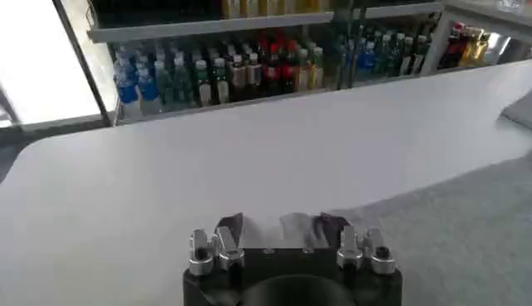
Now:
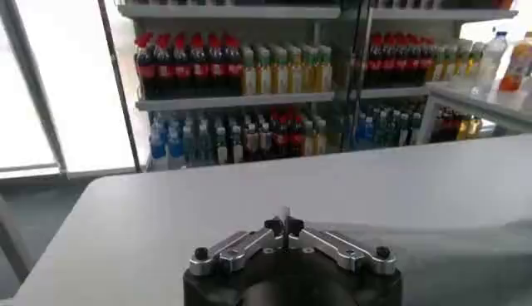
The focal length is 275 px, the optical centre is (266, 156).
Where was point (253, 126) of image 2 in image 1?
[238, 58]
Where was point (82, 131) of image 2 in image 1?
[28, 74]
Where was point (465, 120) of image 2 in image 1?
[471, 42]
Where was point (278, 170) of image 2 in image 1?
[302, 112]
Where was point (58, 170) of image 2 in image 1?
[10, 123]
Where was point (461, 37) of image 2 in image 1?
out of view
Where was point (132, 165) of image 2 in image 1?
[98, 113]
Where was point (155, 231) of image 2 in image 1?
[139, 225]
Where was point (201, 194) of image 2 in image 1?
[200, 157]
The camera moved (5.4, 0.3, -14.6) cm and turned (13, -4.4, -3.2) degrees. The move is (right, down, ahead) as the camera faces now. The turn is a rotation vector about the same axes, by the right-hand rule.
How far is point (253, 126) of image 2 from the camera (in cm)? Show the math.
Match in image 1: (238, 58)
Lens distortion: small
Without the rotation = (238, 58) rotated by (-13, 4.4, 3.2) degrees = (264, 124)
Parallax in x = 264 − 253 = 11 px
Pixels from centre = 264 − 266 = -2 px
Depth = (focal length × move right − pixels from centre × move ahead) / parallax = (275 × 5.4 − (-2) × (-14.6)) / 11 = (1485 − 29.2) / 11 = 1455.8 / 11 = 132.3 cm
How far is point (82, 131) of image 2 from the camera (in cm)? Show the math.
Match in image 1: (28, 74)
Lens distortion: small
Without the rotation = (28, 74) rotated by (-13, 4.4, 3.2) degrees = (74, 130)
Parallax in x = 74 − 82 = -8 px, too small to triangulate
Depth ≈ 170.5 cm
